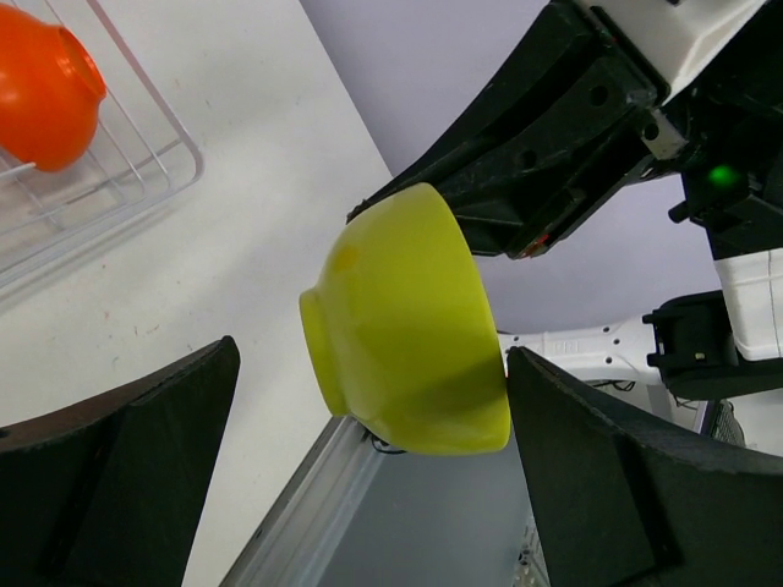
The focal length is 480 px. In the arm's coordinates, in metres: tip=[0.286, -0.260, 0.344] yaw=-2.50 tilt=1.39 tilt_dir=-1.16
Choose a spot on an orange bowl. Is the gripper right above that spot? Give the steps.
Orange bowl: at (53, 88)
Where the gripper would land: (351, 357)
Error right in the picture ≈ -0.071 m
Error up in the picture ≈ 0.192 m
Picture right, in the arm's axes = (cos(yaw), sin(yaw)) = (cos(-2.50), sin(-2.50)) = (-0.801, -0.598)
Picture up, in the arm's axes = (-sin(yaw), cos(yaw)) = (0.598, -0.801)
Move = error right * picture right + error up * picture up = -0.071 * (-0.801, -0.598) + 0.192 * (0.598, -0.801) = (0.172, -0.111) m
New position = tip + move = (0.286, -0.260) + (0.172, -0.111) = (0.458, -0.371) m
Length of the move = sqrt(0.172^2 + (-0.111)^2) = 0.205 m
Lined up (within 0.02 m)? 0.205 >= 0.02, so no
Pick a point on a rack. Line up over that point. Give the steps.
Rack: at (142, 158)
Where the gripper would land: (351, 357)
Error right in the picture ≈ 0.023 m, ignoring height (the point only appears left of the landing spot because of the viewpoint)
Error up in the picture ≈ 0.255 m
Picture right, in the arm's axes = (cos(yaw), sin(yaw)) = (cos(-2.50), sin(-2.50)) = (-0.801, -0.598)
Picture up, in the arm's axes = (-sin(yaw), cos(yaw)) = (0.598, -0.801)
Move = error right * picture right + error up * picture up = 0.023 * (-0.801, -0.598) + 0.255 * (0.598, -0.801) = (0.134, -0.218) m
New position = tip + move = (0.286, -0.260) + (0.134, -0.218) = (0.420, -0.478) m
Length of the move = sqrt(0.134^2 + (-0.218)^2) = 0.256 m
Already lined up (within 0.02 m)? 0.256 >= 0.02, so no
